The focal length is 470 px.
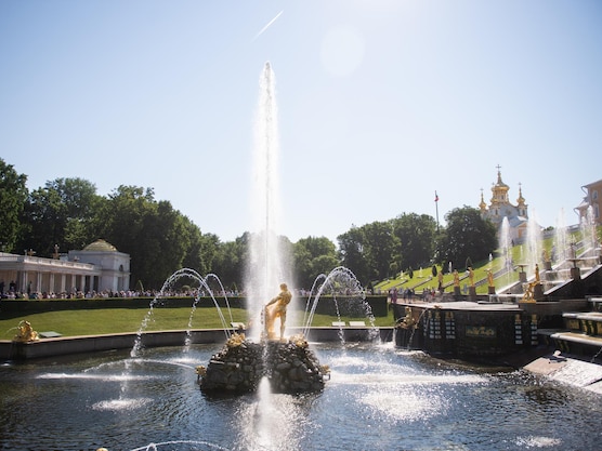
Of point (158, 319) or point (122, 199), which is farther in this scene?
point (122, 199)

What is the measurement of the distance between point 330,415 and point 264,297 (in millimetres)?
8638

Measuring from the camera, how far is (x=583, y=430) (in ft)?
40.5

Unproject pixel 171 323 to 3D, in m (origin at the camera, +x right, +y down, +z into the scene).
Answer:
(-10.07, 7.67, 36.35)

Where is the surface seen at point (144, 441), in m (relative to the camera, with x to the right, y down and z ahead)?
(-3.84, 5.31, 11.44)

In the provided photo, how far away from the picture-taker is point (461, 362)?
2300cm

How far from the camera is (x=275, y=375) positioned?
17.3m

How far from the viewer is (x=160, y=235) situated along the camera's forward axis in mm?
61618

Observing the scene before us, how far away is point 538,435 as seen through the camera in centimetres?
1215

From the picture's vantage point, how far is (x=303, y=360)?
17.6 metres

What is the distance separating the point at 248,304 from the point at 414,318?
61.9 feet

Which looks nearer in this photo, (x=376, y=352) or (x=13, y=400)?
(x=13, y=400)

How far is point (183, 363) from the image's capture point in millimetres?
22158

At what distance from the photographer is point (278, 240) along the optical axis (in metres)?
23.5

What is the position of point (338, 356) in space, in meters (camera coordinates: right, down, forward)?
(1.95, 6.89, 24.84)

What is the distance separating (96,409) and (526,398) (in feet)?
44.9

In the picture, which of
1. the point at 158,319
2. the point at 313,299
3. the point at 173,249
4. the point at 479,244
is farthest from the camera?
the point at 479,244

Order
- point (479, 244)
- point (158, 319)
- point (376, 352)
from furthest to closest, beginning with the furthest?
point (479, 244)
point (158, 319)
point (376, 352)

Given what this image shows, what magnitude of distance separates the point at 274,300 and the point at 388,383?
5367mm

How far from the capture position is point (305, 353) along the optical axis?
17.9 metres

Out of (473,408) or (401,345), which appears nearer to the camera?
(473,408)

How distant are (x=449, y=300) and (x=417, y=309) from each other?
952 centimetres

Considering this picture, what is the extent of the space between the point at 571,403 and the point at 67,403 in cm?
1576
